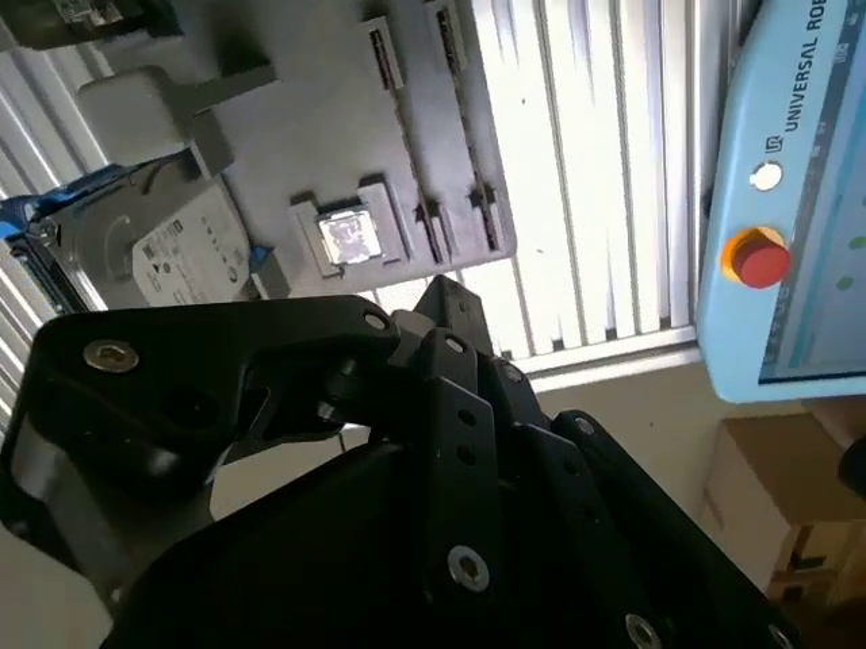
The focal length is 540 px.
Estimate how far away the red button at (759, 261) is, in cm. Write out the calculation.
Physical size ≈ 3.1 cm
Opposite edges: (737, 247), (782, 277)
Size in pixels = √((782 - 737)² + (277 - 247)²) = 54 px
Depth = focal length · physical size / size in pixels = 540 · 3.1 / 54 = 31.0 cm
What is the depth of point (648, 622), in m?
0.07
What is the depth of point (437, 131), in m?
0.32
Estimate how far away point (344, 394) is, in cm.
10.6
